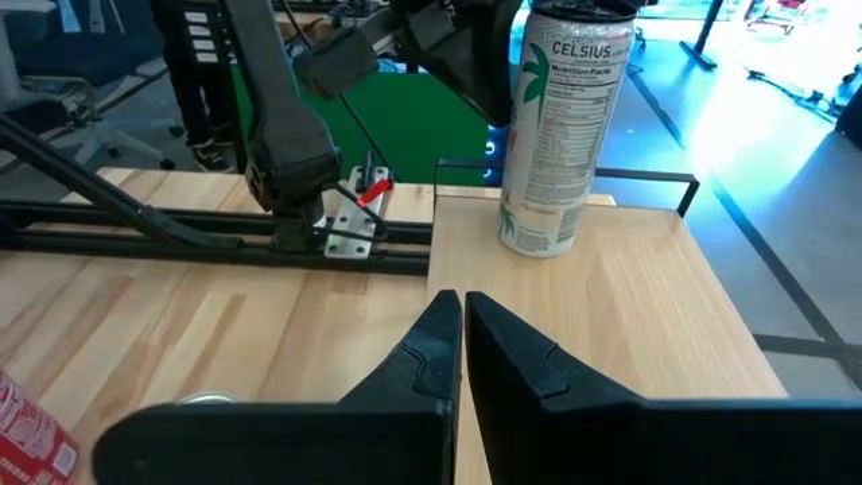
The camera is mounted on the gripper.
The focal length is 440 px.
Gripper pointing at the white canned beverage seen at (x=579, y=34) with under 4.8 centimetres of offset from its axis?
no

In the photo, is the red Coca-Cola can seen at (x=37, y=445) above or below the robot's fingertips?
The red Coca-Cola can seen at (x=37, y=445) appears below the robot's fingertips in the photo.

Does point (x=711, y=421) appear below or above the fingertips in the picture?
In the picture, point (x=711, y=421) is below the fingertips.

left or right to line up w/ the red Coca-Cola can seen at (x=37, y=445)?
Confirmed: left.

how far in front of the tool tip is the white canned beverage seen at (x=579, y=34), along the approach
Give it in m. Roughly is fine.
Roughly 0.14 metres.

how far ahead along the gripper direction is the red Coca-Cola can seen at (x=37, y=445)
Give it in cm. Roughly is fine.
The red Coca-Cola can seen at (x=37, y=445) is 13 centimetres ahead.

